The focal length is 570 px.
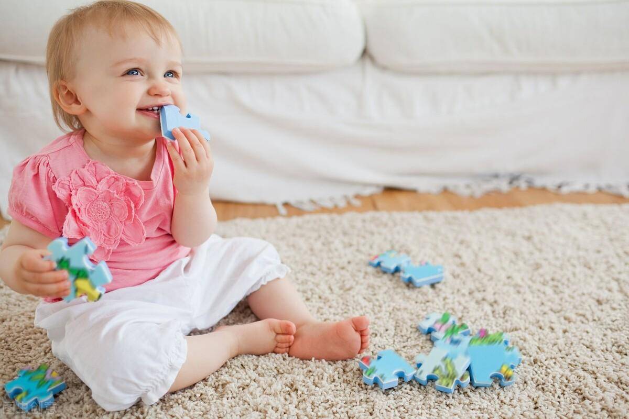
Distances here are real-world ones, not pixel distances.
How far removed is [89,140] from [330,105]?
2.54ft

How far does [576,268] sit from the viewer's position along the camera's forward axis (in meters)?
1.25

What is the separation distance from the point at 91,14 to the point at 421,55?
0.94m

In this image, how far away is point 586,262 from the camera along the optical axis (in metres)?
1.28

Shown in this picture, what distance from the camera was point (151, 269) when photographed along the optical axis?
0.97 metres

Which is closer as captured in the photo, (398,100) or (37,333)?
(37,333)

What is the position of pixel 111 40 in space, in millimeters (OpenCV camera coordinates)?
(-299, -249, 839)

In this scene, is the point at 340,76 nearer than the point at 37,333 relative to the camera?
No

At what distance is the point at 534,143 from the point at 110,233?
49.8 inches

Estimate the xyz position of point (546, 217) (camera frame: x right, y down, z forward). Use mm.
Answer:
(604, 21, 1483)

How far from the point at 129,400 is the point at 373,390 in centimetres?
37

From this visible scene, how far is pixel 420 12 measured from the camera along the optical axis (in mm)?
1528

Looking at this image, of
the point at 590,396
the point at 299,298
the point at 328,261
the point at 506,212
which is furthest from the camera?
the point at 506,212

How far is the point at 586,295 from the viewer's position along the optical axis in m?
1.16

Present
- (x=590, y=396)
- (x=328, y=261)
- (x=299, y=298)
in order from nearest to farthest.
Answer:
(x=590, y=396) → (x=299, y=298) → (x=328, y=261)

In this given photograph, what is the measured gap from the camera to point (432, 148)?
5.42 ft

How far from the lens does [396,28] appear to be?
4.98 ft

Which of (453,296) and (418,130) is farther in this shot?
(418,130)

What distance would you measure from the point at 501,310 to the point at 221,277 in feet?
1.79

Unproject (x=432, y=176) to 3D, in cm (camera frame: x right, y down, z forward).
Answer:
(35, -10, 170)

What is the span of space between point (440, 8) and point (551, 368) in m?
0.99

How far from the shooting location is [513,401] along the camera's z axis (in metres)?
0.88

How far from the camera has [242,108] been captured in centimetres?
151
